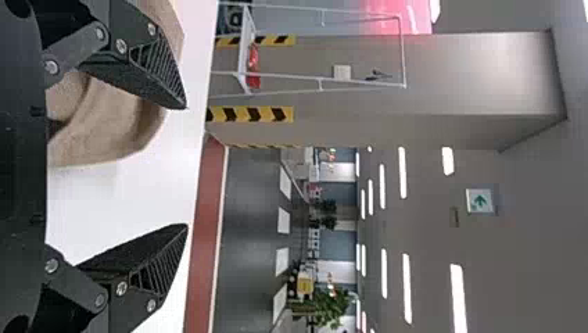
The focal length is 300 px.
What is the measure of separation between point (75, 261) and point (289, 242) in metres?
8.361

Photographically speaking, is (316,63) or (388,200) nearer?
(316,63)

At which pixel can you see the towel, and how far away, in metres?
(114,118), 0.354 metres

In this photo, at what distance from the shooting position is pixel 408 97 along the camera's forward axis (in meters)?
2.187

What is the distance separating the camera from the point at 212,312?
2948 mm

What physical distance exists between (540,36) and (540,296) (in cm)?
196.2

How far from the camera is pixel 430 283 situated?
15.393 ft

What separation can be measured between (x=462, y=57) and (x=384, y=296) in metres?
6.913

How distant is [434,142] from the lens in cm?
269.2

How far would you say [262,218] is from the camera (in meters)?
5.112

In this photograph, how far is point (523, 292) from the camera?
2482mm

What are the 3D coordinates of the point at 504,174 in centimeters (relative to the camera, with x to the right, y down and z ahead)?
(191.7, 8.3, 278.4)

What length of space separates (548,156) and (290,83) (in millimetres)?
2002

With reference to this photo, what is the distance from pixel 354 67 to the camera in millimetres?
2295

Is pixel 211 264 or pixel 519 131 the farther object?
pixel 211 264

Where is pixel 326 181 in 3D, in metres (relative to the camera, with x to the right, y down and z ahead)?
(1.405, 0.794, 15.126)

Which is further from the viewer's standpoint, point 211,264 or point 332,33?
point 211,264

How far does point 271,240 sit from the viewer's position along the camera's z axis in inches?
231.21
